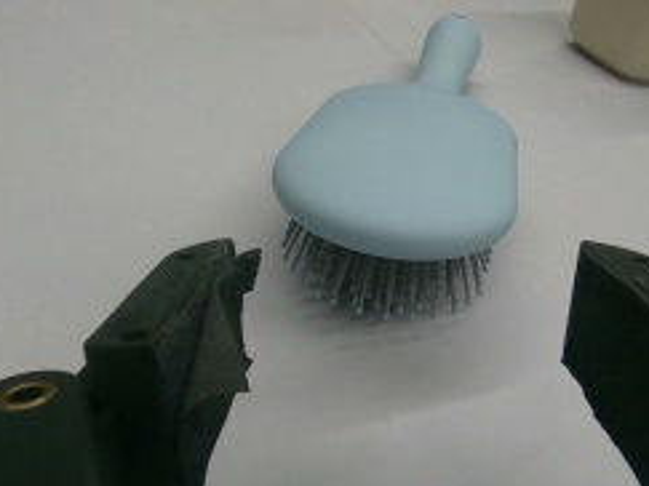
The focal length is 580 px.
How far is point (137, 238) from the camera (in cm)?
19.6
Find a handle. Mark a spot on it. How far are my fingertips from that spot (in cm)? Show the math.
Where the fingertips would meet: pixel (402, 295), depth ≈ 10.8 cm
Handle: pixel (450, 57), depth ≈ 26.8 cm
Ahead = object depth - fingertip depth = 26.8 - 10.8 = 16.0 cm
Right of the fingertips ≈ 2.9 cm
Down from the fingertips ≈ -11.7 cm
Straight-line distance = √(ahead² + right² + down²) = √(16.0² + 2.9² + (-11.7)²) = 20.0 cm
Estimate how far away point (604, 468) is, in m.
0.16
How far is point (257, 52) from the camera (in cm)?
31.5
